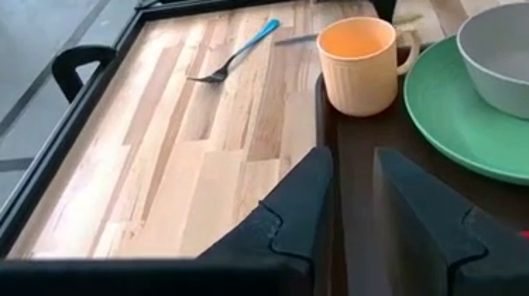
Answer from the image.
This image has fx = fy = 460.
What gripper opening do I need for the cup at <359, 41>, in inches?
around 3.8 in
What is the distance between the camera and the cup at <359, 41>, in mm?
around 534 mm
